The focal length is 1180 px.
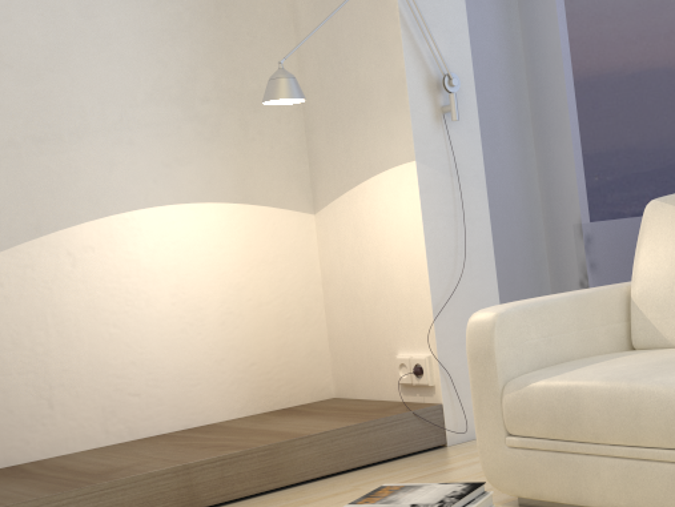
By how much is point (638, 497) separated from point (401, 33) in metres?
2.14

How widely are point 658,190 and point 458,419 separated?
21.2 ft

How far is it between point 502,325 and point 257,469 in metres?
1.08

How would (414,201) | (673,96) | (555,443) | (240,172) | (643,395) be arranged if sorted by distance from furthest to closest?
(673,96) > (240,172) > (414,201) > (555,443) > (643,395)

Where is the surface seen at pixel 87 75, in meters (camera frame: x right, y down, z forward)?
(-0.94, -0.67, 4.48)

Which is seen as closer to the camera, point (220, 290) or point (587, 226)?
point (220, 290)

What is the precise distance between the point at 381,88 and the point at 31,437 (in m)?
1.82

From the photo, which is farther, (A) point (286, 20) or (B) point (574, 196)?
(B) point (574, 196)

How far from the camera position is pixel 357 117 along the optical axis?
473 centimetres

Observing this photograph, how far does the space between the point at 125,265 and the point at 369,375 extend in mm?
1074

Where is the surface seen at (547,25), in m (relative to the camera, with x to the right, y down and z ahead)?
(1.32, -1.43, 7.29)

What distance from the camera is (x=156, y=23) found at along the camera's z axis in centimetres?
466

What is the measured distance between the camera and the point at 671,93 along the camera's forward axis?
1031cm

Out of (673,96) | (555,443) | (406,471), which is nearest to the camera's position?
(555,443)

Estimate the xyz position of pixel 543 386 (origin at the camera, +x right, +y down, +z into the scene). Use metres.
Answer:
(0.57, 0.36, 3.22)

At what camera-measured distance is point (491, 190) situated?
23.8 feet

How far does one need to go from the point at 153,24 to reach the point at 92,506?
1937 mm

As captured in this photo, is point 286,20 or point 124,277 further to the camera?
point 286,20

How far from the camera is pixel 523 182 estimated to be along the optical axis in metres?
7.42

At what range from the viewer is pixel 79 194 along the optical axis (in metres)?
4.44

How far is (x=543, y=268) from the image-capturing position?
294 inches

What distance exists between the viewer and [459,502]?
112 inches

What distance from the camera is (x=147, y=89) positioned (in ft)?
15.2
